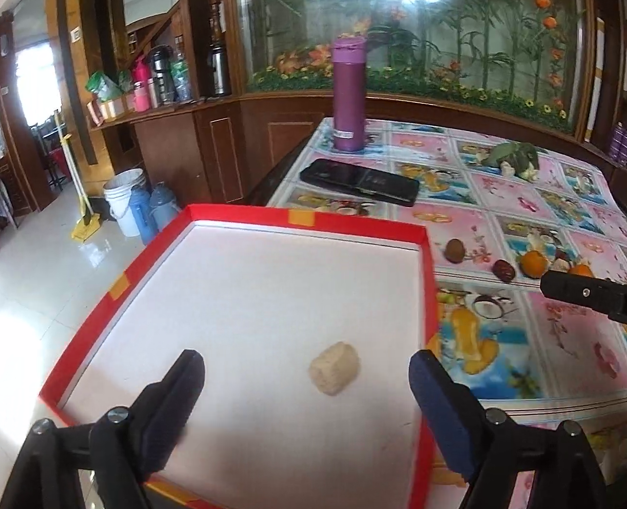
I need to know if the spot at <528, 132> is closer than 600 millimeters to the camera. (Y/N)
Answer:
N.
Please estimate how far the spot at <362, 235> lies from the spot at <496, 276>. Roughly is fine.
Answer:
153 millimeters.
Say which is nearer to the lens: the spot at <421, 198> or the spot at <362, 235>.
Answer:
The spot at <362, 235>.
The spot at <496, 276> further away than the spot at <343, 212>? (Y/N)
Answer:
N.
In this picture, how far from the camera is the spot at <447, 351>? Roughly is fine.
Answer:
211 millimeters.
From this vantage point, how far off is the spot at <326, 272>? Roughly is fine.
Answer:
266 millimeters.
